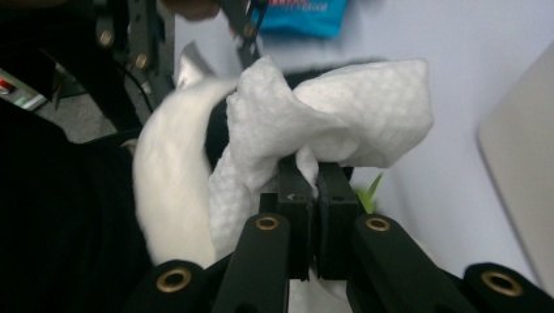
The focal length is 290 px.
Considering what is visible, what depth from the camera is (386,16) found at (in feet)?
1.217

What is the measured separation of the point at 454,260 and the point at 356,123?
0.218m

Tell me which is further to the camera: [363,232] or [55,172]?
[55,172]

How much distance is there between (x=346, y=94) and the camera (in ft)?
0.285

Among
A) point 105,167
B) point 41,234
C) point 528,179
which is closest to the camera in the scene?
point 528,179

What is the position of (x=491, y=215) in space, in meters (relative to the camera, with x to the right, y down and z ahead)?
(0.191, 0.053, 0.250)

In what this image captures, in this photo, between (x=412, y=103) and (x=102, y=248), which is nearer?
(x=412, y=103)

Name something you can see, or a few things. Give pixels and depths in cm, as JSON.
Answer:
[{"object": "crumpled white wipe", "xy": [327, 123], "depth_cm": 8.7}]

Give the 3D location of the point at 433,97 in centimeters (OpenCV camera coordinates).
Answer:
(17.2, -6.5, 31.0)

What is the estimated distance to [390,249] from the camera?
2.38 inches

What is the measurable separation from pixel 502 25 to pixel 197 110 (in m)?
0.403

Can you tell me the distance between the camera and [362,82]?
0.087 meters

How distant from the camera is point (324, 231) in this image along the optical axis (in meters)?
0.078

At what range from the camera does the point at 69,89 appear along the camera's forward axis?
1.288 metres

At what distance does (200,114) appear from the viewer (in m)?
0.127

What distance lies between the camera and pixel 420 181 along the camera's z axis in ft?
0.889

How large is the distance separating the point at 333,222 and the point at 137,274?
37.1 cm

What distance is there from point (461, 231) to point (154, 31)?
28.6 cm
